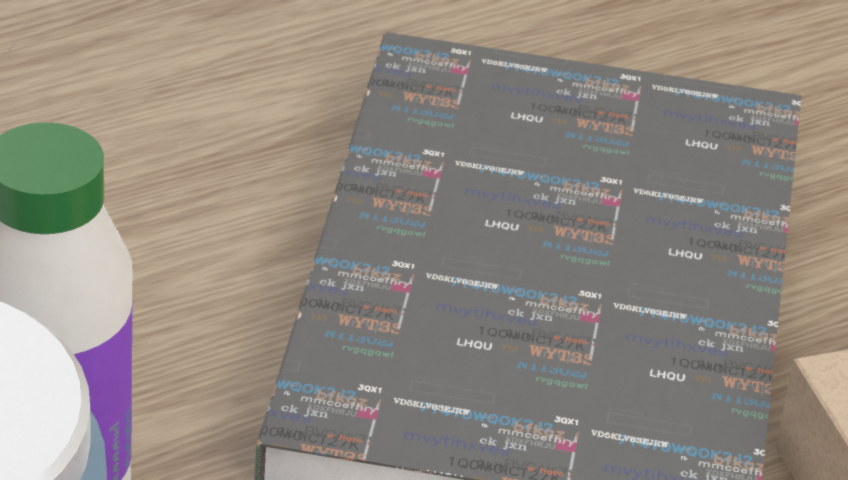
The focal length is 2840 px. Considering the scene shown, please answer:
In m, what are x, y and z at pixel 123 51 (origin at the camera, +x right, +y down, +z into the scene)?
(-0.102, -0.064, 0.965)

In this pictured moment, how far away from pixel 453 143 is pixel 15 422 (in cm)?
30.1

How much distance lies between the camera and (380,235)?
871 mm

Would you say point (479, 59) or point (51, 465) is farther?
point (479, 59)

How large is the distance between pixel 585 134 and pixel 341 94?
0.089 m

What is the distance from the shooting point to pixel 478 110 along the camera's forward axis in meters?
0.925

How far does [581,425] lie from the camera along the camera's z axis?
0.811 meters

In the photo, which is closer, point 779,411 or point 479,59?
point 779,411

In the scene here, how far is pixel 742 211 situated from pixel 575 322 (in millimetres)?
80

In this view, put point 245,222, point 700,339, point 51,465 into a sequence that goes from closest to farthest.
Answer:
point 51,465 → point 700,339 → point 245,222

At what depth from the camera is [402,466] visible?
31.22 inches

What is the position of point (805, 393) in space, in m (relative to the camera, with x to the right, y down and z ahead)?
(0.108, 0.044, 0.807)

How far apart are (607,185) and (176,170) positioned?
0.139 meters

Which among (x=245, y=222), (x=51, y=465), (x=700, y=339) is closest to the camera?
(x=51, y=465)

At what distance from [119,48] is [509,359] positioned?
0.212 meters

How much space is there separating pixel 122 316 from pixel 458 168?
0.600 ft

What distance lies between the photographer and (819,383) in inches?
31.61

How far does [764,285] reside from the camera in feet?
2.839

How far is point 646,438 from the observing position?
80.9 centimetres

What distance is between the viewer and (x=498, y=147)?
910mm

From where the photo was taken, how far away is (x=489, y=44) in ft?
3.226

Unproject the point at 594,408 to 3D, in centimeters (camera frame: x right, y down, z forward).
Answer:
(4.9, 4.8, 81.7)

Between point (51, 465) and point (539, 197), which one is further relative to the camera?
point (539, 197)
